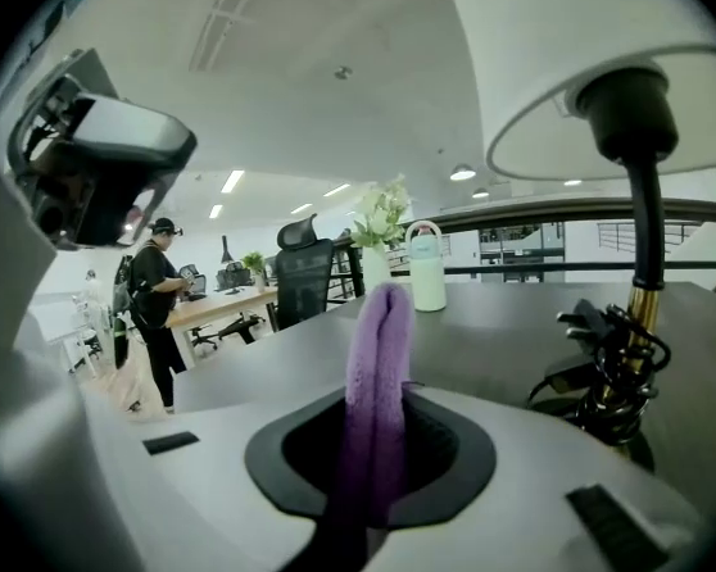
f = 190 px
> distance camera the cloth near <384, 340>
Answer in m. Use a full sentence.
The camera sees the cloth near <384, 340> at a depth of 0.09 m.
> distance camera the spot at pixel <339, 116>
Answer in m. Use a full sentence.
The camera sees the spot at pixel <339, 116> at a depth of 2.51 m.
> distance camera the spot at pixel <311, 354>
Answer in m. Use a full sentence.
The camera sees the spot at pixel <311, 354> at a depth of 0.35 m.
